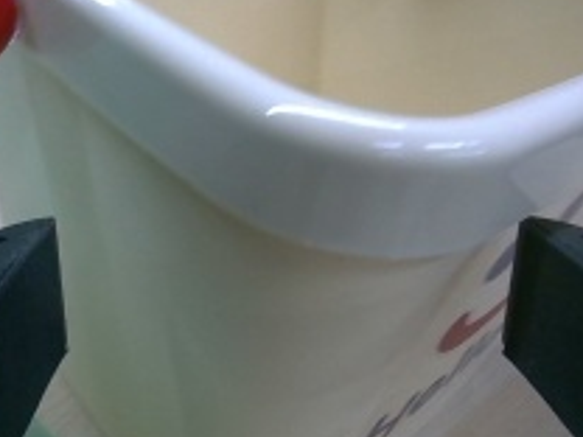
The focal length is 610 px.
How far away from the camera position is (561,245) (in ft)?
0.283

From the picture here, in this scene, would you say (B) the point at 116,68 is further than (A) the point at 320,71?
No

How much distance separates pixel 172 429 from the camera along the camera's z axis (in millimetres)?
144

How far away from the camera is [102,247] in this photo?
0.117m

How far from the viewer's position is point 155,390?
0.133 meters

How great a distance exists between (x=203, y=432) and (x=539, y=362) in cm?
7.4

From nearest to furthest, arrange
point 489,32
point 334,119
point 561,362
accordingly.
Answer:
1. point 334,119
2. point 561,362
3. point 489,32

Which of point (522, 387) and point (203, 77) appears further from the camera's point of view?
point (522, 387)

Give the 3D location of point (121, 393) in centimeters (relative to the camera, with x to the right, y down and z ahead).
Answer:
(-4.5, 4.7, 15.9)

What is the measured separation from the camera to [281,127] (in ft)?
0.211

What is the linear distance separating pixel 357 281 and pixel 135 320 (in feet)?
0.167

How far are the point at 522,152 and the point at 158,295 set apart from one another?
0.200ft

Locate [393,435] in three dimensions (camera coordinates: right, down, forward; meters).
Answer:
(0.030, 0.066, 0.188)

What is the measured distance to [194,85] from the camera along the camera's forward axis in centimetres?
6.8

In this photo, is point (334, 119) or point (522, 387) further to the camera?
point (522, 387)

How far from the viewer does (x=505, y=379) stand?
0.243m

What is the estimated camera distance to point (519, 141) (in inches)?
3.19

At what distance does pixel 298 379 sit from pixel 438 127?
0.059 meters

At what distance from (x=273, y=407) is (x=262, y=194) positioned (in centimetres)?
6.0

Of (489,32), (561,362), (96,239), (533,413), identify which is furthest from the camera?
(533,413)

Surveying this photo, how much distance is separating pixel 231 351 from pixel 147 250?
0.070 feet

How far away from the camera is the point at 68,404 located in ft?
0.639

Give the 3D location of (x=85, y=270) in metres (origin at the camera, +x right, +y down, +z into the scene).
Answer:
(-0.048, 0.012, 0.136)
